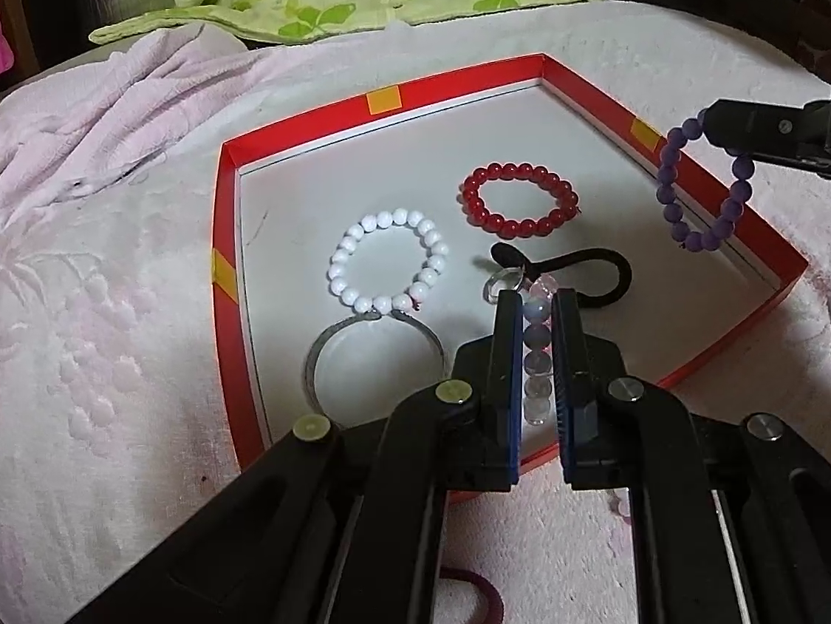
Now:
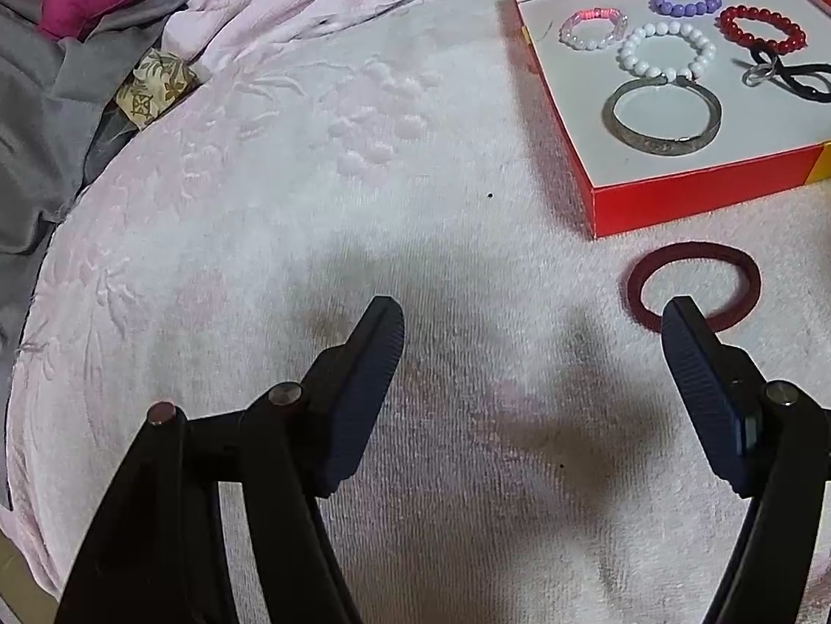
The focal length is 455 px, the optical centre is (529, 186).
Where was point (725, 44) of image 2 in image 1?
[466, 233]
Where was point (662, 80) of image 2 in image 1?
[374, 315]
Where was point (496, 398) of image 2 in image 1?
out of view
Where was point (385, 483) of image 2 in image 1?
out of view
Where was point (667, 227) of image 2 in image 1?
hidden
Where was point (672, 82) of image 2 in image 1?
[388, 315]
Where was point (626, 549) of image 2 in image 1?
out of view
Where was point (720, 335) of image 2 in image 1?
out of view
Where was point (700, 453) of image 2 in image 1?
out of view
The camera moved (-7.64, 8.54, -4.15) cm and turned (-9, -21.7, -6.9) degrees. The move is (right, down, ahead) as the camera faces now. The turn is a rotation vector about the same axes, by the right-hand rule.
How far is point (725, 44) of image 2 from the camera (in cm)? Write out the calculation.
Match in image 1: (466, 233)
Lens distortion: too large to triangulate
Depth by eye ≈ 28.2 cm
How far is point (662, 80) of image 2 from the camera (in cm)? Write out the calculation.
Match in image 1: (374, 315)
Lens distortion: too large to triangulate
Depth by eye ≈ 25.7 cm
